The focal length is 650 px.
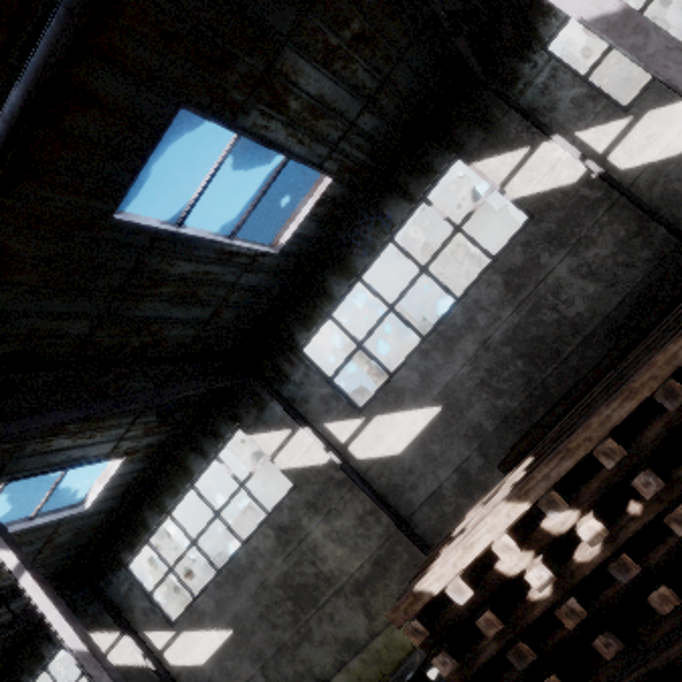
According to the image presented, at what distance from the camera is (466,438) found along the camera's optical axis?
13.6m

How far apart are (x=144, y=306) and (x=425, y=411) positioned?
618 centimetres

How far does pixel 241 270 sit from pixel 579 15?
8.87 m

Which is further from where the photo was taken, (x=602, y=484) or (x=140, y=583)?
(x=140, y=583)

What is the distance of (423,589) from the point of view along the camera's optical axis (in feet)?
25.0

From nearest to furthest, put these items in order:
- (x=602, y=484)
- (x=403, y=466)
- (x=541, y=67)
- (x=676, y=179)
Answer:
(x=602, y=484) < (x=676, y=179) < (x=541, y=67) < (x=403, y=466)

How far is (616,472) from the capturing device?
6.75 meters

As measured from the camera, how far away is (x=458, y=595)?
7.22m

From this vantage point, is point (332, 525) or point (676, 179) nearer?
point (676, 179)

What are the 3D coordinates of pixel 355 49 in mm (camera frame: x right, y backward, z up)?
(227, -10370, 4651)

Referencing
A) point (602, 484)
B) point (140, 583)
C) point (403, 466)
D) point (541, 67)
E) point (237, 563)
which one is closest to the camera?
point (602, 484)

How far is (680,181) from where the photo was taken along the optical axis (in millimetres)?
11682

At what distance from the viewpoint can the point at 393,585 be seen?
569 inches

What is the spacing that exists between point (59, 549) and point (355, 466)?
7982 millimetres

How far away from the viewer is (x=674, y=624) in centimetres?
658

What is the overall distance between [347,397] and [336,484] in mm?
2029

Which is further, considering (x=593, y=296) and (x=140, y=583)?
(x=140, y=583)

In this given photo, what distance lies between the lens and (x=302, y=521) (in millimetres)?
15219

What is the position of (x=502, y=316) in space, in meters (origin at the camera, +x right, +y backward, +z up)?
(3.28, -13.08, 0.48)

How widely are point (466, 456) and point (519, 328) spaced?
2898mm

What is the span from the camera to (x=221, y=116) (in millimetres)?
9411

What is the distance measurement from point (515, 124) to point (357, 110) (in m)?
3.33

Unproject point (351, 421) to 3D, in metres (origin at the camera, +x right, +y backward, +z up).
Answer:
(0.23, -14.55, -1.83)
